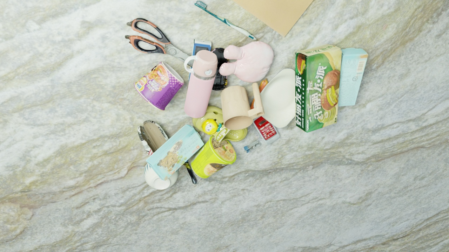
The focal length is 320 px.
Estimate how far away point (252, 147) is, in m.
1.074
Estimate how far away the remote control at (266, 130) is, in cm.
104.0
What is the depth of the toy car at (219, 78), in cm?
90.3
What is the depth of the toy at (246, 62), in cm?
88.0
